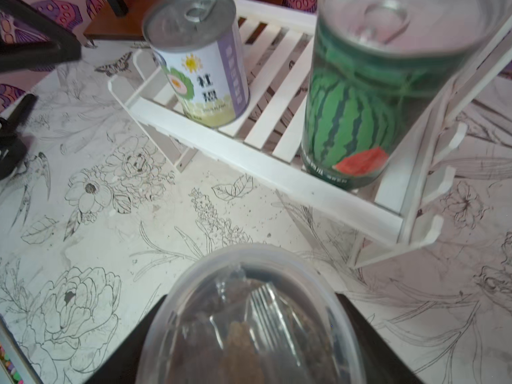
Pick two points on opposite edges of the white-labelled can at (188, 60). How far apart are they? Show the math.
Physical size ≈ 6.8 cm
Edge pixels: (159, 65), (242, 52)
Size in the image = √((242 - 159)² + (65 - 52)²) = 84 px
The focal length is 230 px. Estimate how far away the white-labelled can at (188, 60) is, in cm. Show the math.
Depth = focal length × physical size / size in the image = 230 × 6.8 / 84 = 18.6 cm
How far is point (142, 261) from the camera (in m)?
0.32
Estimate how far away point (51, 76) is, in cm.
52.2
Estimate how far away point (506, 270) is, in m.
0.27
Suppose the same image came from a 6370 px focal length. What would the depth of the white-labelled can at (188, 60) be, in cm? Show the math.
Depth = focal length × physical size / size in the image = 6370 × 6.8 / 84 = 515.7 cm
